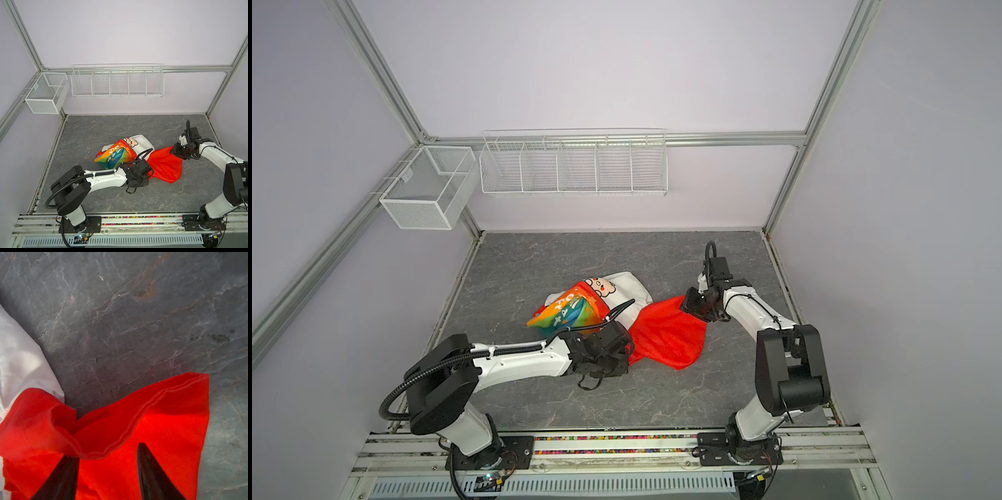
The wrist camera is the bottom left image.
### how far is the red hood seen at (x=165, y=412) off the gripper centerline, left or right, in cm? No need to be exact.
Right 5 cm.

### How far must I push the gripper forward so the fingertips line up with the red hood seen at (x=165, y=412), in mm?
Roughly 34 mm.

